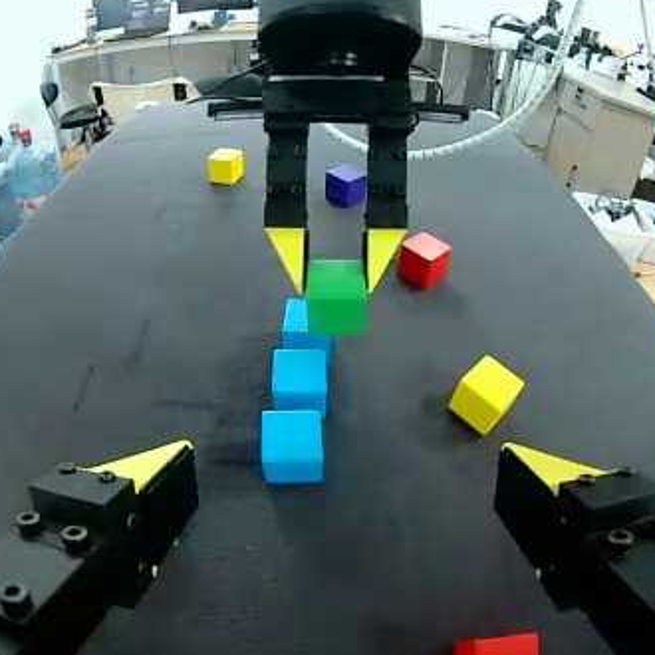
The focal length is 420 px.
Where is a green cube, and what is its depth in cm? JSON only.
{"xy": [336, 282], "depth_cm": 21.9}
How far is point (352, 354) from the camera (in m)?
0.28
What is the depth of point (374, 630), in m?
0.15
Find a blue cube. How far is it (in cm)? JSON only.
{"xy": [292, 455], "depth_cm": 19.4}
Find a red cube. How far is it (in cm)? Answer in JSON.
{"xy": [425, 257], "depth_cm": 31.8}
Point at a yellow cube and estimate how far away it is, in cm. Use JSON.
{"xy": [481, 397], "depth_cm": 22.6}
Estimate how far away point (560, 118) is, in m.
1.85
